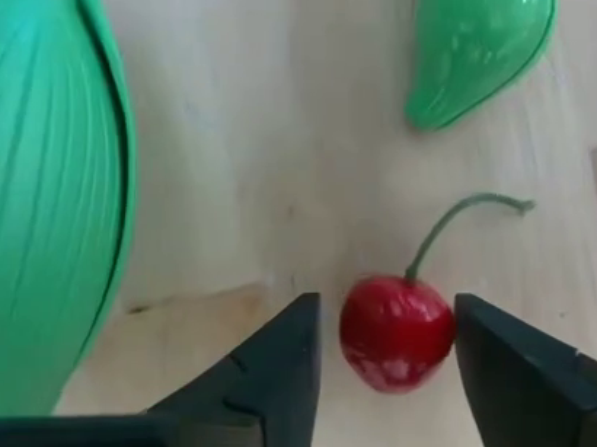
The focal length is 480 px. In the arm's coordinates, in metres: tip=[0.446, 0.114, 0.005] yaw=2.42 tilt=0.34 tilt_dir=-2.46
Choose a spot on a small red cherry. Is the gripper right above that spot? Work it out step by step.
Small red cherry: at (396, 334)
Spot straight below the gripper: (401, 316)
Gap right in the picture: about -0.002 m
Gap up in the picture: about -0.002 m
Picture right, in the arm's axes = (cos(yaw), sin(yaw)) = (cos(2.42), sin(2.42)) = (-0.751, 0.661)
Picture up, in the arm's axes = (-sin(yaw), cos(yaw)) = (-0.661, -0.751)
Move = gap right * picture right + gap up * picture up = -0.002 * (-0.751, 0.661) + (-0.002) * (-0.661, -0.751) = (0.003, 0.000) m
Goal = tip + move = (0.446, 0.114) + (0.003, 0.000) = (0.449, 0.114) m
Length of the move = sqrt(0.003^2 + 0.000^2) = 0.003 m
Lined up (within 0.02 m)? 0.003 < 0.02, so yes
